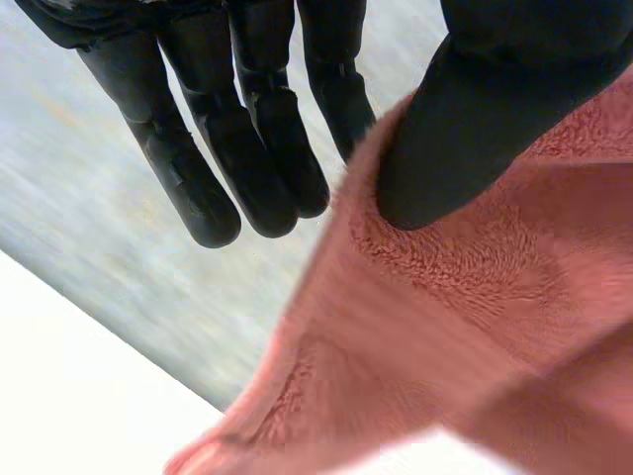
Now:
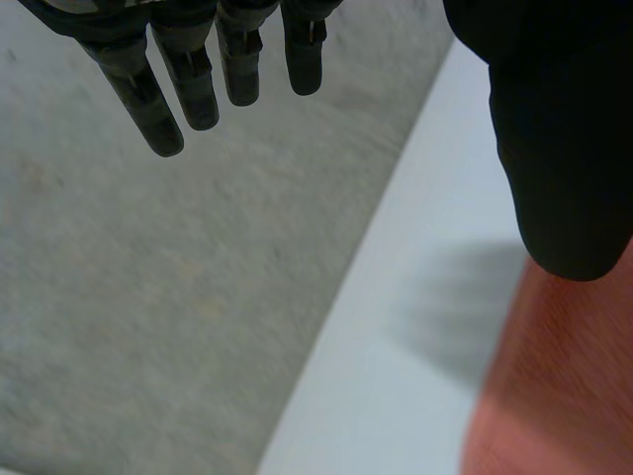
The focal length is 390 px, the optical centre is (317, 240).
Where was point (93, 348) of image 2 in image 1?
[211, 287]
